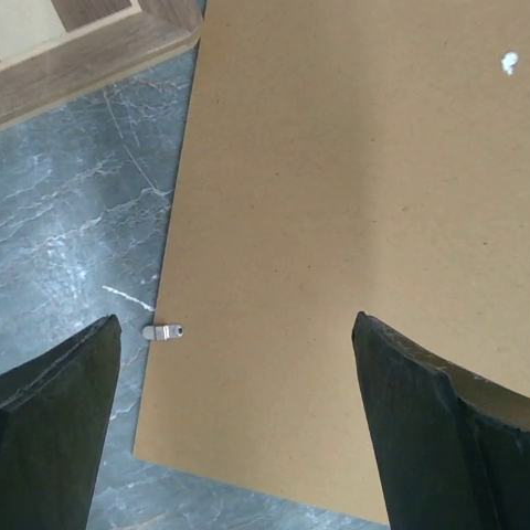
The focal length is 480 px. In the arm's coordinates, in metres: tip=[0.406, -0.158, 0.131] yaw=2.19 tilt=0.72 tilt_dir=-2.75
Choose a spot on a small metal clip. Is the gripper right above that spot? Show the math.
Small metal clip: pixel (169, 331)
Where the gripper would land: (199, 265)
Gap right in the picture: about -0.017 m
Gap up in the picture: about -0.038 m
Picture right, in the arm's axes = (cos(yaw), sin(yaw)) = (cos(2.19), sin(2.19)) = (-0.580, 0.814)
Picture up, in the arm's axes = (-sin(yaw), cos(yaw)) = (-0.814, -0.580)
Move = gap right * picture right + gap up * picture up = -0.017 * (-0.580, 0.814) + (-0.038) * (-0.814, -0.580) = (0.041, 0.008) m
Target = tip + move = (0.406, -0.158) + (0.041, 0.008) = (0.447, -0.150) m
Distance to move = sqrt(0.041^2 + 0.008^2) = 0.042 m
Lined up (within 0.02 m)? 0.042 >= 0.02, so no
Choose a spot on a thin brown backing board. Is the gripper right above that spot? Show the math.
Thin brown backing board: pixel (462, 199)
Where the gripper would land: (199, 265)
Gap right in the picture: about 0.122 m
Gap up in the picture: about 0.035 m
Picture right, in the arm's axes = (cos(yaw), sin(yaw)) = (cos(2.19), sin(2.19)) = (-0.580, 0.814)
Picture up, in the arm's axes = (-sin(yaw), cos(yaw)) = (-0.814, -0.580)
Move = gap right * picture right + gap up * picture up = 0.122 * (-0.580, 0.814) + 0.035 * (-0.814, -0.580) = (-0.099, 0.079) m
Target = tip + move = (0.406, -0.158) + (-0.099, 0.079) = (0.307, -0.079) m
Distance to move = sqrt((-0.099)^2 + 0.079^2) = 0.127 m
Lined up (within 0.02 m)? 0.127 >= 0.02, so no
